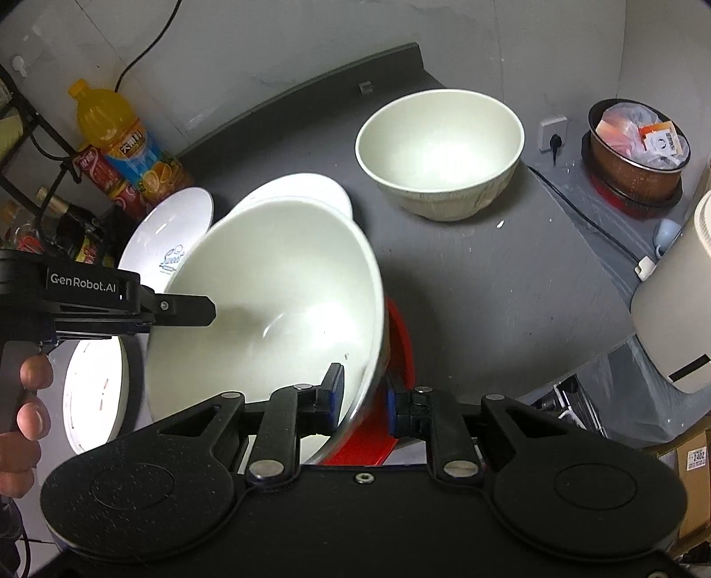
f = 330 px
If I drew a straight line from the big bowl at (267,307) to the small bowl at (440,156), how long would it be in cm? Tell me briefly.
Just about 24.7 cm.
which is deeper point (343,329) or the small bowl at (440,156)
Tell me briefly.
The small bowl at (440,156) is further away.
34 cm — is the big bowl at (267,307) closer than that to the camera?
yes
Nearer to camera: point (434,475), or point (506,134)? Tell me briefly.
Point (434,475).
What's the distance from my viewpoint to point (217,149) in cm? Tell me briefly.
Roughly 48.7 cm.
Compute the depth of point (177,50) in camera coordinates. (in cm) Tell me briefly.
That's 32.8 cm.
